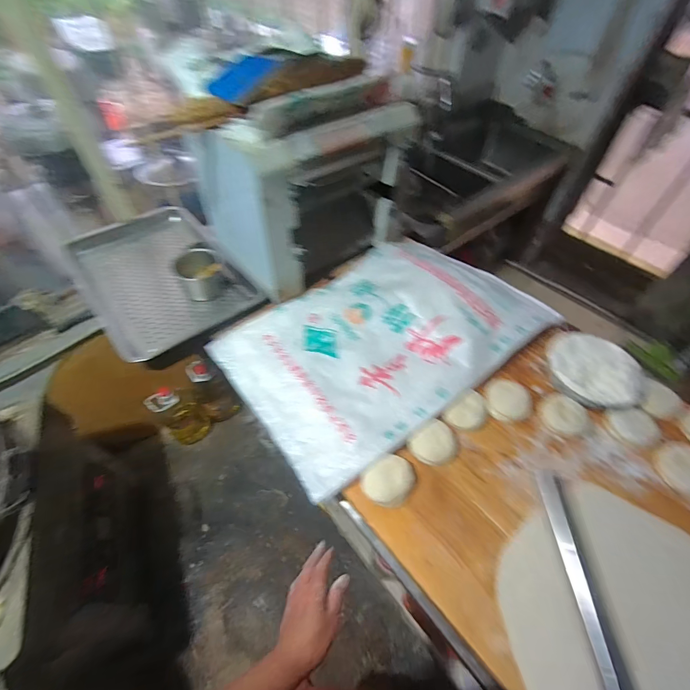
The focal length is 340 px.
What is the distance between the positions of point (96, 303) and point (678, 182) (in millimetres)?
2757

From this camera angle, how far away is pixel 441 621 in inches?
23.03

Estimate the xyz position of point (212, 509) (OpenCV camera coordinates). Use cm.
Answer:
(-56.1, 70.0, 145.9)

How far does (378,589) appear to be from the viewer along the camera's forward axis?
125.4 cm

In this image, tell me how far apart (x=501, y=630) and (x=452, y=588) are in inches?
3.42

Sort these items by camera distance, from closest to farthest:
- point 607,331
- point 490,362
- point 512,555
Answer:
point 512,555 < point 490,362 < point 607,331

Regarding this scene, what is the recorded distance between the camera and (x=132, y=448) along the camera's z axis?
1.429m

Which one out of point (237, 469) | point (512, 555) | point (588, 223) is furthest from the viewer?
point (588, 223)

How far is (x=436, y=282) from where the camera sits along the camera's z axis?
3.030 feet

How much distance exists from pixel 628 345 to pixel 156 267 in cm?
247.3

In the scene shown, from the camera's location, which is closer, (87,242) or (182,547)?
(87,242)

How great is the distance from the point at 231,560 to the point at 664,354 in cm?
247.1

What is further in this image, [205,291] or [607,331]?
[607,331]

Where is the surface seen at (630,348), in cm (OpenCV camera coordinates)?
(168.1, 1.9, 201.5)

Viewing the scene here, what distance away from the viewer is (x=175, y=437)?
1.518 meters

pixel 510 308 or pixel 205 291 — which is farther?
pixel 205 291

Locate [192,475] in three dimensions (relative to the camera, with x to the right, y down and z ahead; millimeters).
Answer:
(-671, 575, 1518)

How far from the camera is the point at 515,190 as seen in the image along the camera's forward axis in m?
2.142

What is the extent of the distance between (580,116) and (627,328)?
124.5 centimetres

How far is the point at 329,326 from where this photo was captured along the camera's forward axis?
2.968 ft

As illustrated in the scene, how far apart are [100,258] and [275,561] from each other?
1254 mm

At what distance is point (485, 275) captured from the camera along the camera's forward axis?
3.381ft

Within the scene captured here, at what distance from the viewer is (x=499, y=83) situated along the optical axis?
6.250 feet
